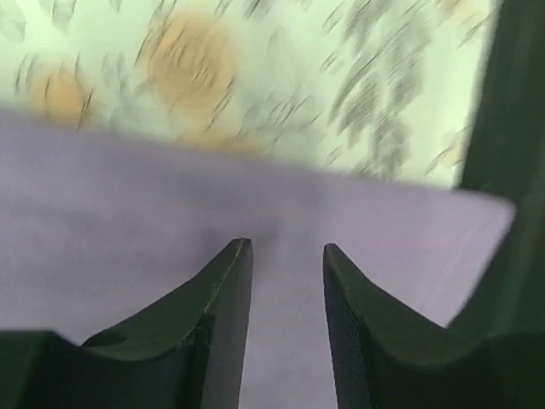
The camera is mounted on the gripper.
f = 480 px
Prompt: Could you work out the distance between the surface at x=317, y=47 and the surface at x=21, y=18?
Response: 0.086 m or so.

Prompt: If you stretched a string from the surface at x=478, y=336 straight to the surface at x=140, y=278, how long would it be?
Response: The distance is about 0.188 m.

Prompt: please estimate depth for the surface at x=317, y=47
Response: Depth: 0.155 m.

Prompt: Estimate, in the real 3D scene, the distance from the surface at x=61, y=35 to the surface at x=260, y=324.
Response: The distance is about 0.126 m.

Prompt: Looking at this photo, what's the depth of the surface at x=260, y=324?
Response: 0.194 m or so.

Prompt: Tell me the distance from the viewpoint to the surface at x=21, y=18.
Response: It's 0.122 m away.

Prompt: Who's closer to the camera, the surface at x=478, y=336 or the surface at x=140, y=278?
Response: Should be the surface at x=140, y=278.

